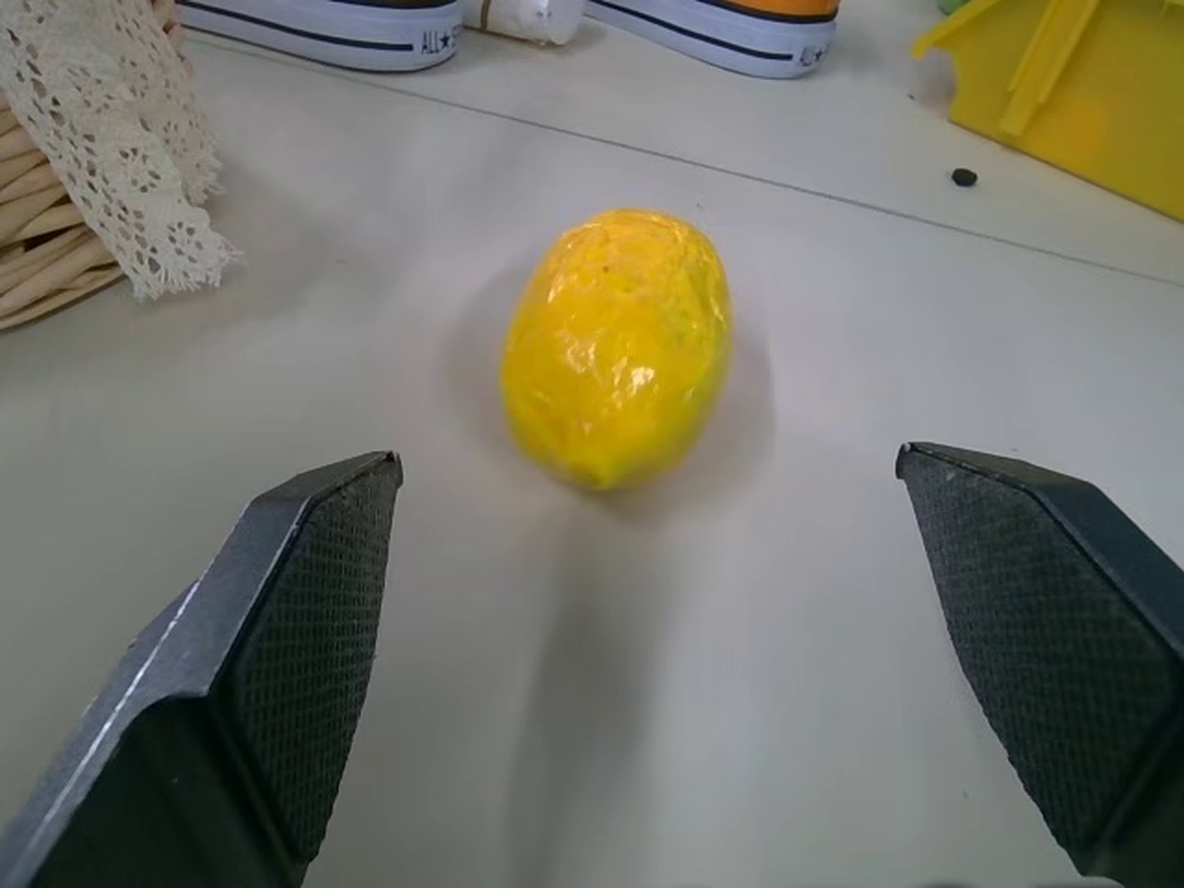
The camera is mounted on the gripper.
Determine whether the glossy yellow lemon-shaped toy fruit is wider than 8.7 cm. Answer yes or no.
No.
